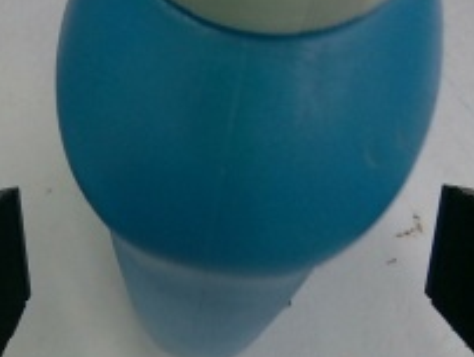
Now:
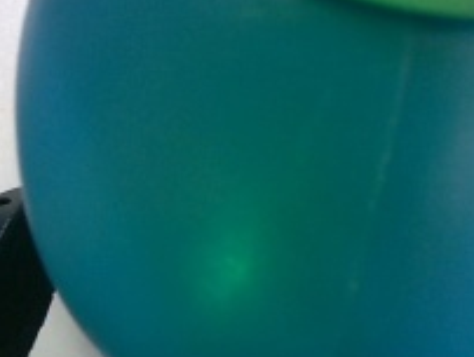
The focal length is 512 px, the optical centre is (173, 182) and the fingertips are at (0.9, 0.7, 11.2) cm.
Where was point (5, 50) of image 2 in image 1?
[52, 25]
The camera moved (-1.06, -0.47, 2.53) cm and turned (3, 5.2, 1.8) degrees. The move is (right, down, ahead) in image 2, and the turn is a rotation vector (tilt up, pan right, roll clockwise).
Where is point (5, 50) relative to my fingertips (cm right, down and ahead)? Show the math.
Match in image 1: (52, 25)
Lens distortion: small
Corrected for the turn = (52, 25) rotated by (-3, -5.2, -1.8) degrees = (-1, 55)
Disparity in x = -1 - 5 = -6 px, too small to triangulate
Depth by eye ~ 24.0 cm
Right of the camera = (x - centre x) * depth / focal length = (5 - 173) * 24.0 / 512 = -7.9 cm
Down from the camera = (y - centre y) * depth / focal length = (50 - 182) * 24.0 / 512 = -6.2 cm
From the fingertips = (right, down, depth) - fingertips = (-7.9, -6.2, 24.0) - (0.9, 0.7, 11.2) = (-8.8, -6.9, 12.8) cm
Would closing now pinch that exact spot? no
